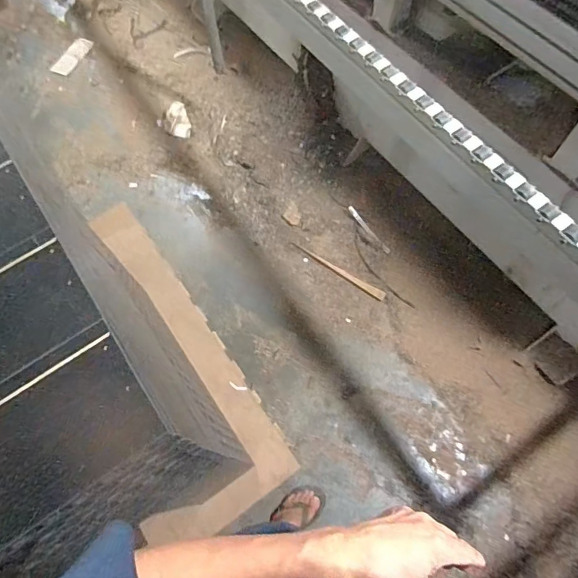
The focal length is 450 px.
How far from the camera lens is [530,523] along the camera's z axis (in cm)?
139.9

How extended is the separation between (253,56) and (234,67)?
14.2 centimetres

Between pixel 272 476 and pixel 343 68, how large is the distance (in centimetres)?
148.5

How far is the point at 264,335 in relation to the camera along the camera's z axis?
1.63m

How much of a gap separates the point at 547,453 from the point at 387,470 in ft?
1.77

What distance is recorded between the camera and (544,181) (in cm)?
114.3

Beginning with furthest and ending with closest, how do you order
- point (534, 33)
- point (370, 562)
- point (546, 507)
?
point (546, 507) > point (534, 33) > point (370, 562)

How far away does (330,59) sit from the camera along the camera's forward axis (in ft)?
5.67

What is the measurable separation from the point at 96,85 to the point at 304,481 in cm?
207.2

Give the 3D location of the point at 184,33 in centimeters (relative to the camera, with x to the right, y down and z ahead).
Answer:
(-55.1, -134.5, 234.1)

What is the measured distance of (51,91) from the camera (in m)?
2.17

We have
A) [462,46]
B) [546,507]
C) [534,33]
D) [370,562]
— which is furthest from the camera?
[546,507]

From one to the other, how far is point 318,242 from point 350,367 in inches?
20.11

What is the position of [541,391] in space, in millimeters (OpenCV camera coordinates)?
(873, 356, 1542)

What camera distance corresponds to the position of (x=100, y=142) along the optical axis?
205.9cm

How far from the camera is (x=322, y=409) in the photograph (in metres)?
1.52

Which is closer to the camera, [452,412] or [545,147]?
[545,147]

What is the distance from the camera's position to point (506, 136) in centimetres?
123.7

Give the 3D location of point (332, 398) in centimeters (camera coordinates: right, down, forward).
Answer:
(14.9, 37.6, 153.3)

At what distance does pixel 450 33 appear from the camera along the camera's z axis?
1288 millimetres

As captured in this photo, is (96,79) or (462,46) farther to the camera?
(96,79)

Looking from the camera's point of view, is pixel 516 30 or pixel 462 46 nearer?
pixel 516 30

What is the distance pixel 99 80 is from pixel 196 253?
44.80 inches
